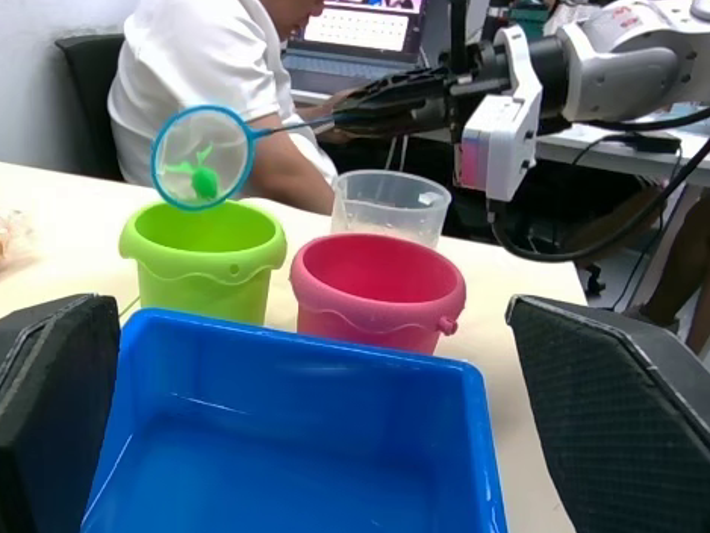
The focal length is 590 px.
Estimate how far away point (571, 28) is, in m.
0.34
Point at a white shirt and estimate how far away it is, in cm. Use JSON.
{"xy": [202, 44], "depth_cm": 81.2}
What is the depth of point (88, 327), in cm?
8.2
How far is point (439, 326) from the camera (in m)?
0.32
